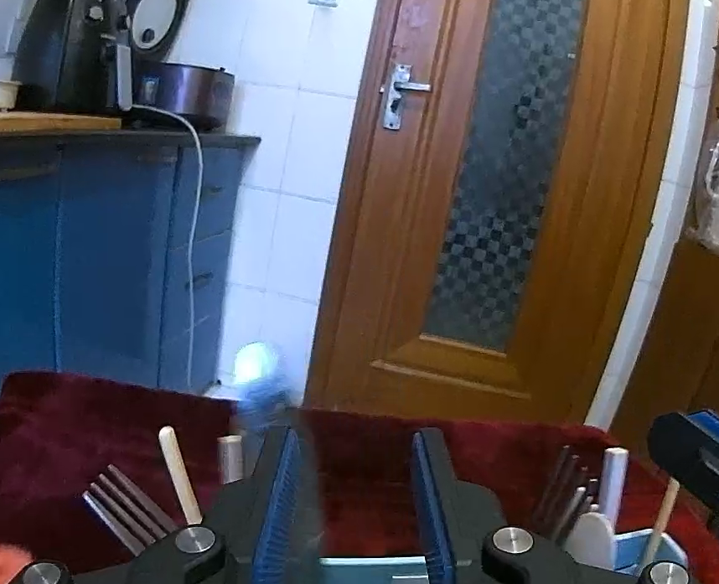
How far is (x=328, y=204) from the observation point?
56.07 inches

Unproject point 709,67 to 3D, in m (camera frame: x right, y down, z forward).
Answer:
(0.954, -0.623, 1.081)

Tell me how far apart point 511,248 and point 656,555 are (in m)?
1.250

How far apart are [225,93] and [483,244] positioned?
2.623 feet

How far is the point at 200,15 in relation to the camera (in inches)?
52.14

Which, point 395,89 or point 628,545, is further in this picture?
point 395,89

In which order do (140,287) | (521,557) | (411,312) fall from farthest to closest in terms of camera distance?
(411,312) → (140,287) → (521,557)

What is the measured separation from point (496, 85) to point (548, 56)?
172 millimetres

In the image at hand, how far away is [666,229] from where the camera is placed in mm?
1258

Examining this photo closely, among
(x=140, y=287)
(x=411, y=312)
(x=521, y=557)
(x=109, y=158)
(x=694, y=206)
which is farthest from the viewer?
(x=411, y=312)

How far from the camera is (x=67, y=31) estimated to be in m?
0.805

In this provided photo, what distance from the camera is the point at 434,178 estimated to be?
1340 mm

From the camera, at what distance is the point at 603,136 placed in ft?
4.091

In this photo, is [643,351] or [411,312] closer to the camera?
[643,351]

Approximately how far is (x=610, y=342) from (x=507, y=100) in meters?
0.742

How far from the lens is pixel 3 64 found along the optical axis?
93.8 centimetres

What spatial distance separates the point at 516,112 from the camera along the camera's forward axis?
50.04 inches

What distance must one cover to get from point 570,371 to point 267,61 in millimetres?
1245

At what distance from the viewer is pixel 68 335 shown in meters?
0.781

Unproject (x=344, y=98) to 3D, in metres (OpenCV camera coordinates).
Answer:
(-0.040, -0.526, 1.341)

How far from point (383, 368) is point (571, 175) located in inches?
29.84

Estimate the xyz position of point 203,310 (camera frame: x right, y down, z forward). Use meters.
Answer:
(-0.429, 0.049, 1.378)

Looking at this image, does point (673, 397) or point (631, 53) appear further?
point (631, 53)
